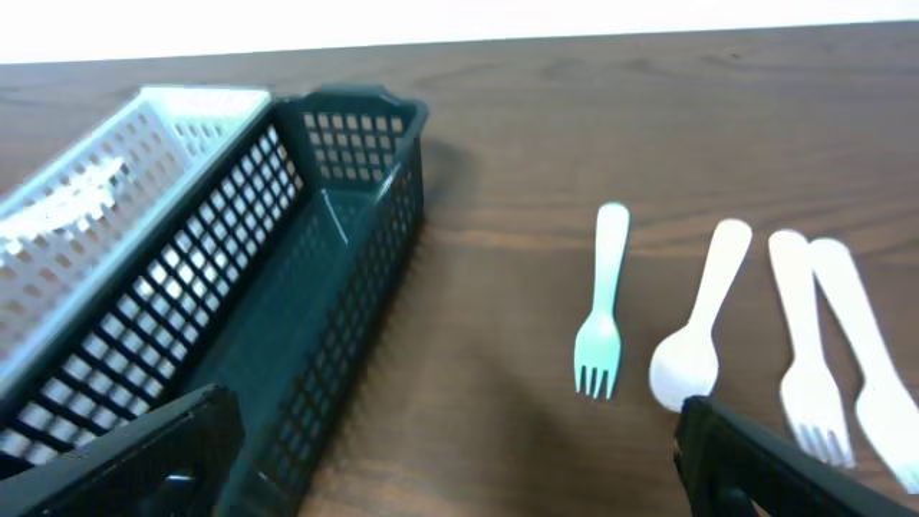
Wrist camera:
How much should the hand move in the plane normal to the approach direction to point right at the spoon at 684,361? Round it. In gripper coordinates, pointing the fingers straight at the spoon at 684,361 calls for a shift of 5 inches right and 4 inches down.
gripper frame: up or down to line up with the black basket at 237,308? In gripper coordinates, pointing straight at the black basket at 237,308 requires the gripper to move down.
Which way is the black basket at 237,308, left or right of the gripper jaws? To line up with the black basket at 237,308, the gripper must shift left.
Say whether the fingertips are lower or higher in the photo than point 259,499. The fingertips are higher in the photo.
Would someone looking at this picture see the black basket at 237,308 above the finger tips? Yes.
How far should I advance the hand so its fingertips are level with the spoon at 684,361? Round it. The axial distance from the jaws to the spoon at 684,361 is 6 inches.
